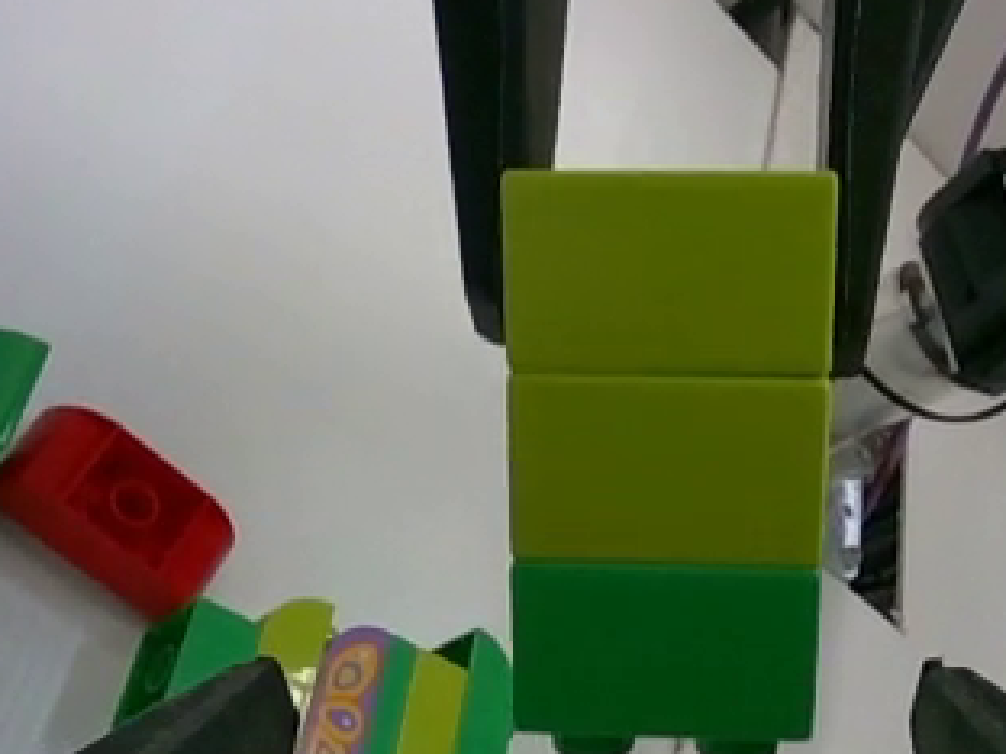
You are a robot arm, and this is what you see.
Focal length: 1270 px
How long is it, the green brick at pixel (636, 272)?
3.2 centimeters end to end.

Please tell me how long the green lego at pixel (694, 472) is.
Estimated 3.1 centimeters.

To grasp the green lego at pixel (694, 472), what opening width is needed?
It's about 1.8 centimeters across.

At what distance from the camera does the red lego at pixel (85, 488) appear?
That's 32.5 centimeters.

How much is the width of the green brick at pixel (636, 272)?
1.9 centimeters

Camera distance of the green lego at pixel (694, 472)?
12.6 centimeters from the camera.

